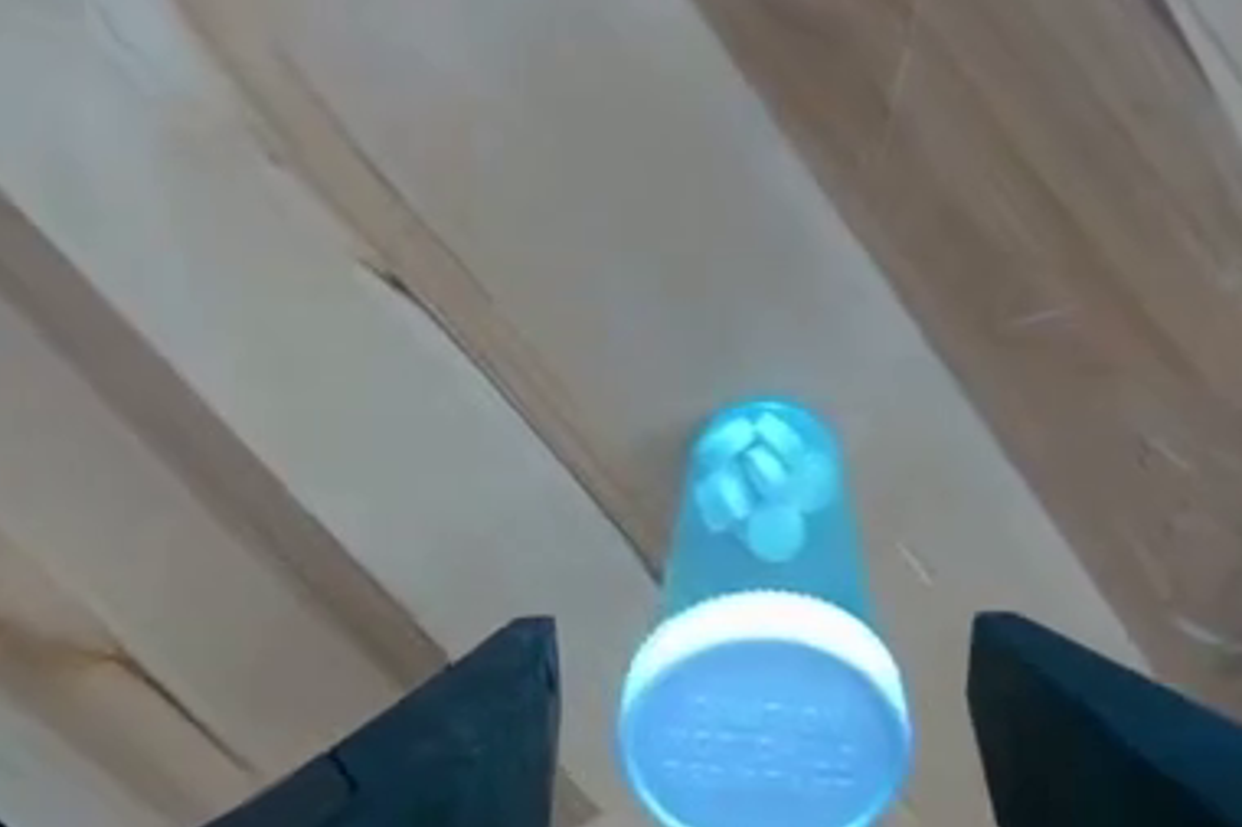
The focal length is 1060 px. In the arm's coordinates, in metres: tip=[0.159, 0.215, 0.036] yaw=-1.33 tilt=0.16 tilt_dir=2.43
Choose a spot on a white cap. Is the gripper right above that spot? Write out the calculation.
White cap: at (766, 737)
Spot straight below the gripper: (785, 656)
Offset right in the image ≈ -0.001 m
Offset up in the image ≈ 0.004 m
Image right, in the arm's axes = (cos(yaw), sin(yaw)) = (cos(-1.33), sin(-1.33)) = (0.238, -0.971)
Image up, in the arm's axes = (-sin(yaw), cos(yaw)) = (0.971, 0.238)
Move = offset right · image right + offset up · image up = -0.001 · (0.238, -0.971) + 0.004 · (0.971, 0.238) = (0.004, 0.002) m
New position = tip + move = (0.159, 0.215) + (0.004, 0.002) = (0.163, 0.217) m
Length of the move = √(0.004² + 0.002²) = 0.004 m
Lined up (within 0.02 m)? 0.004 < 0.02, so yes
